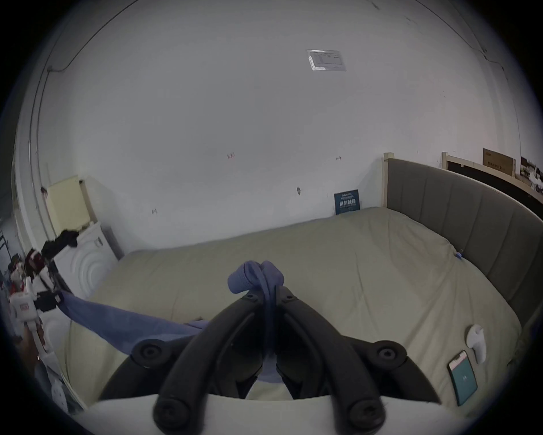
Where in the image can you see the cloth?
[258,277]

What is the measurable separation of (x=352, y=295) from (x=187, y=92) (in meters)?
1.23

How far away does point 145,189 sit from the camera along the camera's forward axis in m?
0.87

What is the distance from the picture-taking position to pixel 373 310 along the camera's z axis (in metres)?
0.35

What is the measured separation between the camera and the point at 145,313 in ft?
1.48

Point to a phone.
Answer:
(462,381)

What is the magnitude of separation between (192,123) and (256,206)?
62.1cm

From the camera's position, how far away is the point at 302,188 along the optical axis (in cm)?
93.2

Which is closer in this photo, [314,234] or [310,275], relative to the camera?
[310,275]

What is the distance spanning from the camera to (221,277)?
628mm

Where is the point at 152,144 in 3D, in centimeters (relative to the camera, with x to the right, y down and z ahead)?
(-73.7, -45.1, 76.9)

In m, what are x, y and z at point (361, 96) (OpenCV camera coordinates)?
(0.550, -0.740, 0.717)

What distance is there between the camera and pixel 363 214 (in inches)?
33.92

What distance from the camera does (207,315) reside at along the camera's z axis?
0.45 meters

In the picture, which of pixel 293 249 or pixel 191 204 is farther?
pixel 191 204

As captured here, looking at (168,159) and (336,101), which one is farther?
(168,159)

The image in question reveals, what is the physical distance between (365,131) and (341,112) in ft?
0.64

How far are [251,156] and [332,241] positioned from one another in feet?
1.99

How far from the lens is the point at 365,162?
0.88 meters
